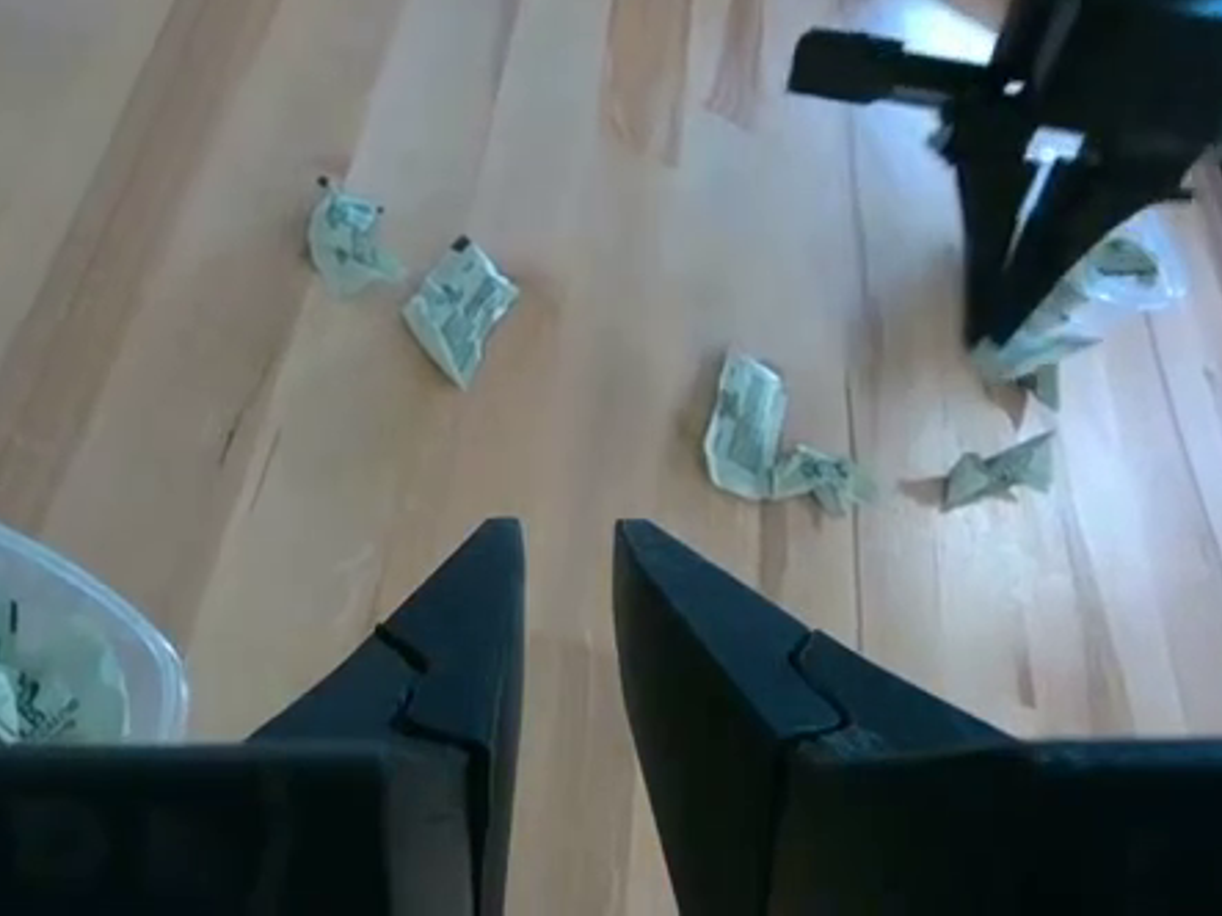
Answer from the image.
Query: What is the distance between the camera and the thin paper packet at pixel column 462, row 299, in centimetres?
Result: Around 30.9 centimetres.
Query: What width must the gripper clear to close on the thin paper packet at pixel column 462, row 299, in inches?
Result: Close to 1.1 inches.
